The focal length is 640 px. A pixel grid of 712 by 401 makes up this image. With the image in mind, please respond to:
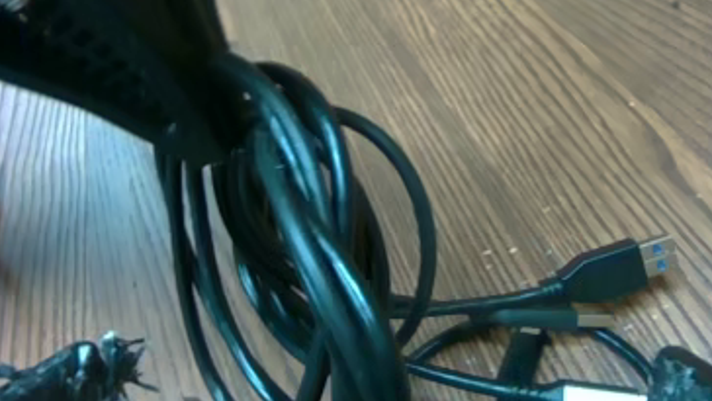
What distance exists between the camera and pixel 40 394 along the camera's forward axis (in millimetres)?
77

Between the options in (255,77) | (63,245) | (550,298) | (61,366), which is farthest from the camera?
(63,245)

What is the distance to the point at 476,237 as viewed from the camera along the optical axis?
271mm

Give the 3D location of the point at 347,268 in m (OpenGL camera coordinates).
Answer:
(-0.001, -0.012, -0.116)

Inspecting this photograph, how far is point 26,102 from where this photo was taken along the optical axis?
494 mm

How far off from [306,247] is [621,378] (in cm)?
15.1

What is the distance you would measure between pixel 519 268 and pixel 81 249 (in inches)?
9.70

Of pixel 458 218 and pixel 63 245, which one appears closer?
pixel 458 218

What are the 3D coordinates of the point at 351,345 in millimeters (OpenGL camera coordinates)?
(-1, -25, -114)

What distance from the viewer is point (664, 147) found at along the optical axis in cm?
25.9

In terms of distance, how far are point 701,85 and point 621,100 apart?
0.112ft

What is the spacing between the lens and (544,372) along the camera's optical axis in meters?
0.229

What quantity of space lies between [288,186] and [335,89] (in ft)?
0.807

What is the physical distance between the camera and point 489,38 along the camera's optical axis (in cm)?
33.7

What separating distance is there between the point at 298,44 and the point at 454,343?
0.753ft

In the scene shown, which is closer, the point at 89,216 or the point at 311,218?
the point at 311,218

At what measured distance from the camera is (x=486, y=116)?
1.008 ft

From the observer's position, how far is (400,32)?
0.368m

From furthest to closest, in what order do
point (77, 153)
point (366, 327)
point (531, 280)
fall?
point (77, 153), point (531, 280), point (366, 327)

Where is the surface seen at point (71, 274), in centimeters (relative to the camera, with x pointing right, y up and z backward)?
(-15.4, -4.0, -35.8)

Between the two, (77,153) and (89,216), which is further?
(77,153)

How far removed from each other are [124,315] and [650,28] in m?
0.295

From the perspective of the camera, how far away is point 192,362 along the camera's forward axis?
293 millimetres
